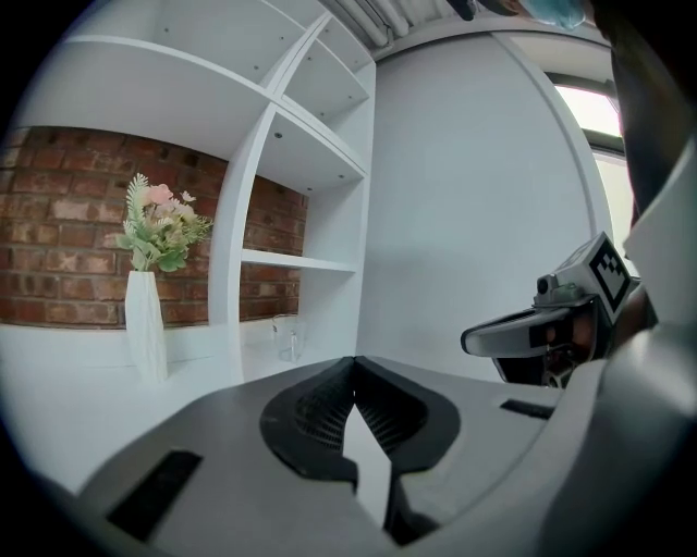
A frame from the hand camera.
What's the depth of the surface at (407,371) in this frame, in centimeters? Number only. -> 7.9
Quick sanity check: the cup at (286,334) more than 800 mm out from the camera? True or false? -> False.
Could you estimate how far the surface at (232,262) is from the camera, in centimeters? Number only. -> 17.9
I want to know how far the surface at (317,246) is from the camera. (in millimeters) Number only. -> 481
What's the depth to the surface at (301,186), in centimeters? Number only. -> 44.9
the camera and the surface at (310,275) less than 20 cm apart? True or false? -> False.
